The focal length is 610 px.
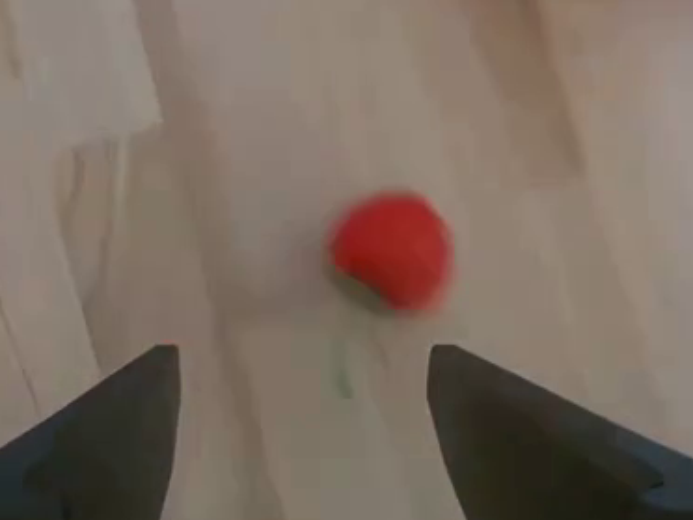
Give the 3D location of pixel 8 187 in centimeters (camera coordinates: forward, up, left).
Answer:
(20.8, 2.7, 12.5)

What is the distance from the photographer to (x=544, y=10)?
0.755 ft

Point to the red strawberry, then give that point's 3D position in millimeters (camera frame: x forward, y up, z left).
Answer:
(392,252), at (189, 2, -13)

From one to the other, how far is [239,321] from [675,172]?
16.3cm

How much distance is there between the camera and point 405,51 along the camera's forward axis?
22.5 centimetres

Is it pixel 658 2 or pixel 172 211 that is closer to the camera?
pixel 172 211

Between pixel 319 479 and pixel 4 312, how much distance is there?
129 mm

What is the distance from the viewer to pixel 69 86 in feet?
0.698

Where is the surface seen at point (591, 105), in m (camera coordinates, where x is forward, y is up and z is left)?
(0.229, 0.055, -0.086)

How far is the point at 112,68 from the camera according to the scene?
0.215m

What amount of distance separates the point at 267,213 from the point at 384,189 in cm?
4.3

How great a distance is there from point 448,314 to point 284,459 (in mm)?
78

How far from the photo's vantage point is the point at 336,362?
0.216 meters

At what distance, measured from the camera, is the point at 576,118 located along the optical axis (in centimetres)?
22.9

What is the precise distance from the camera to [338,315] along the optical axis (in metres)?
0.217

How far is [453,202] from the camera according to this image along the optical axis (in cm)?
22.3
